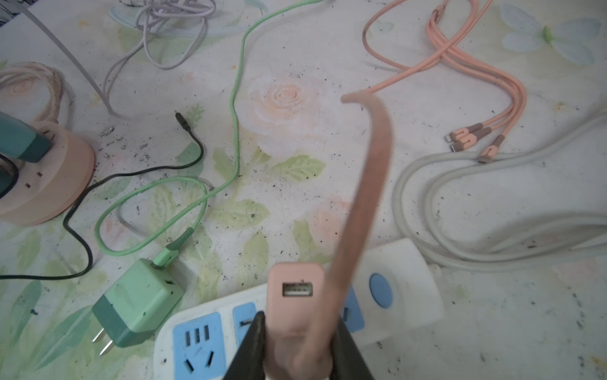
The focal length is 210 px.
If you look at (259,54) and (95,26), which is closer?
(259,54)

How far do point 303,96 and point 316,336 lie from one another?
0.232 m

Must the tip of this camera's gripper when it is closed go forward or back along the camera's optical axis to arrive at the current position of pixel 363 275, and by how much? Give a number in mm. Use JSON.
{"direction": "forward", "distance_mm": 51}

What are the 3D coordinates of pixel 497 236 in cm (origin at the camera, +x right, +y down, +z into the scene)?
(16.3, 2.7, 17.3)

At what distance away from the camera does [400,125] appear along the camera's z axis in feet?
0.720

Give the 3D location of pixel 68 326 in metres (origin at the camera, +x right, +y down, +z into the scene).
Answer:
(-0.194, 0.098, 0.179)

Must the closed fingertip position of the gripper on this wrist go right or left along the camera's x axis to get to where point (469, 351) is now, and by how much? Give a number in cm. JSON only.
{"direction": "right", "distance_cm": 12.1}

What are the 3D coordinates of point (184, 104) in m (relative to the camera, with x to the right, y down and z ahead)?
(-0.138, -0.109, 0.259)

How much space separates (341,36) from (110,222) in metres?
0.335

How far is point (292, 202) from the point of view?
199 millimetres

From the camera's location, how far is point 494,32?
0.838 feet

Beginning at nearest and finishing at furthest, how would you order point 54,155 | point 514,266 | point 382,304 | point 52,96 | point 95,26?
point 382,304 → point 514,266 → point 54,155 → point 52,96 → point 95,26

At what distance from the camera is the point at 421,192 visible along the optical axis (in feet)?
0.630

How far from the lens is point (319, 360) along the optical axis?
0.075m

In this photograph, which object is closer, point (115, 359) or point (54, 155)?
point (115, 359)

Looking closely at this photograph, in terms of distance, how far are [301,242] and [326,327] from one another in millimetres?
106

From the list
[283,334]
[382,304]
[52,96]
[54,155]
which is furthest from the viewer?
[52,96]

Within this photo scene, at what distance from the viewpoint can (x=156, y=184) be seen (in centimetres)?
22.0

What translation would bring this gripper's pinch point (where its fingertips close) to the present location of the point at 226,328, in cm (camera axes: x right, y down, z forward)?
(-4.7, 2.9, 4.8)

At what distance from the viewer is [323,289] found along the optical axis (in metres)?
0.086

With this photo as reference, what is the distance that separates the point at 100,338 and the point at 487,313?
302mm

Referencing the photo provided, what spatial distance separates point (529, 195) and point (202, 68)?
374mm

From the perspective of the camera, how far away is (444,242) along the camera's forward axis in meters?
0.172

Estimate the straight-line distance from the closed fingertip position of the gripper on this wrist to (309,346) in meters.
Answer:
0.020

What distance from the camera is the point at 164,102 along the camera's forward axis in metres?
0.263

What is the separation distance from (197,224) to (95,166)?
14.9 cm

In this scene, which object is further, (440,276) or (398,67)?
(398,67)
